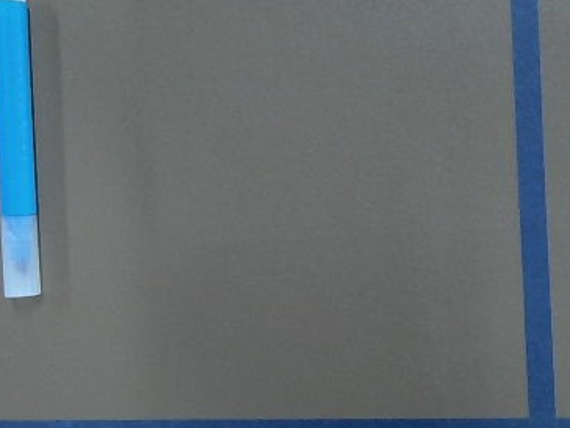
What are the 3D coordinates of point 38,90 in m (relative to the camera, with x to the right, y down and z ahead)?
(-0.110, -0.055, 0.320)

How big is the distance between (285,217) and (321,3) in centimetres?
8.9

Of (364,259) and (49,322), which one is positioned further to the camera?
(49,322)

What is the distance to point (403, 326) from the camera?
29.5 cm

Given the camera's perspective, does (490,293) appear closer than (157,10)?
Yes

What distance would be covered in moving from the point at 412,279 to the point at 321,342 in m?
0.046

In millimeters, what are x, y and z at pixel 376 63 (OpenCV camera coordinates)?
(37, -61, 295)

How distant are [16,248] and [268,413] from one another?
0.426 feet

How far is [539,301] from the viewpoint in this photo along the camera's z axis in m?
0.286

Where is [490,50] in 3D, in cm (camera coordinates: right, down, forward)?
(8.1, -6.4, 28.7)

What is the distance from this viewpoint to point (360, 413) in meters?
0.298

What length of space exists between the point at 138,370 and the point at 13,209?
8.9 cm

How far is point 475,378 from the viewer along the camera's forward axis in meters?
0.290

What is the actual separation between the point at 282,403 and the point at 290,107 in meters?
0.124

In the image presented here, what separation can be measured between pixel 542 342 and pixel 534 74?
0.105 metres

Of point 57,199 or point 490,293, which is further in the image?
point 57,199

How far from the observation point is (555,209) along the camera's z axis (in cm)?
28.4

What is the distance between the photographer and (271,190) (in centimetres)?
30.3

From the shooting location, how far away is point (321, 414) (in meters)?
0.301

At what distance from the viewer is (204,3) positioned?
30.7 centimetres

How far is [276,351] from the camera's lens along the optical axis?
0.304 metres
